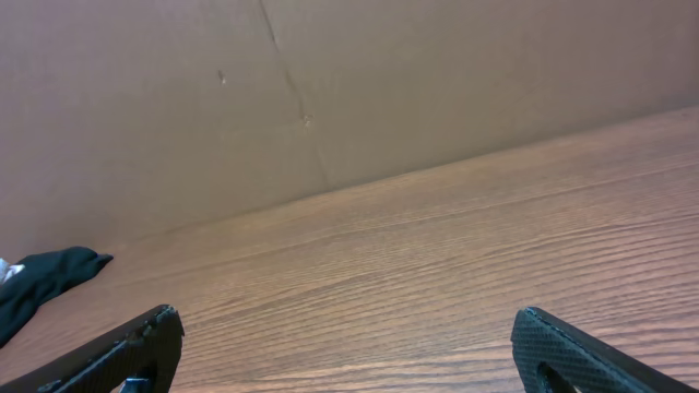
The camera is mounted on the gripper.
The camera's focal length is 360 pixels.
<question>How far is the spot at pixel <97, 307> from me, looking through this camera?</question>
<answer>20.6 inches</answer>
<question>is the spot at pixel <155, 58> closer than 50 inches to the camera</question>
<answer>yes</answer>
<question>Under 10 inches from the camera, the spot at pixel <648, 80>?</question>
<answer>no</answer>
<question>Quick one: depth of the spot at pixel <615, 300>?</question>
<answer>11.3 inches</answer>
